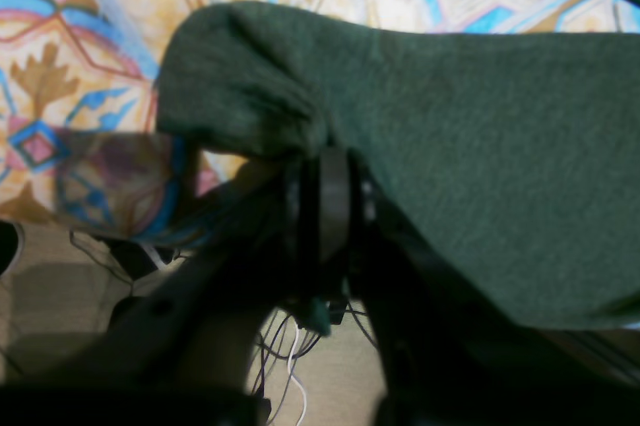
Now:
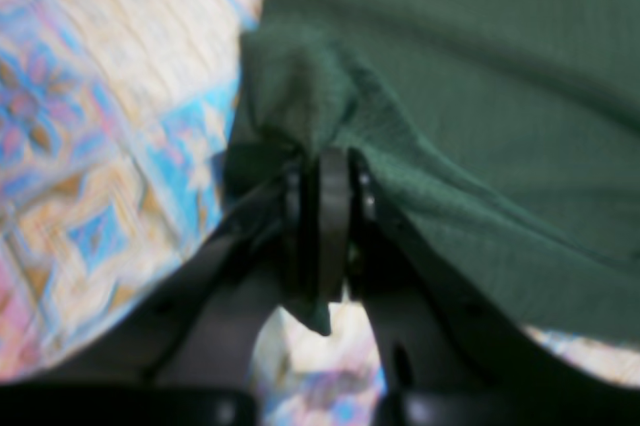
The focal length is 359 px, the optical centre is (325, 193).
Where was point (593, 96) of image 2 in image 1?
out of view
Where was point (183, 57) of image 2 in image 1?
out of view
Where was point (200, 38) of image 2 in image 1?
out of view
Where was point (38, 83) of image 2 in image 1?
out of view
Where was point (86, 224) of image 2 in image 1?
out of view
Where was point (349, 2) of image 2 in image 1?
out of view
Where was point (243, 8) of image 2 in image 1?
out of view
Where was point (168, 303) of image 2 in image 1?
on the gripper
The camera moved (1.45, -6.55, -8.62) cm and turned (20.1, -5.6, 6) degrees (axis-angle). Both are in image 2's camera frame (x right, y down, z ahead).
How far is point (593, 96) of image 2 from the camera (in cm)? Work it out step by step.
In image 1: out of view, so can't triangulate
Depth by eye: about 23.9 cm
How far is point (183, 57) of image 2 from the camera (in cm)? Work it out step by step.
In image 1: out of view, so can't triangulate
Depth by eye: about 22.7 cm
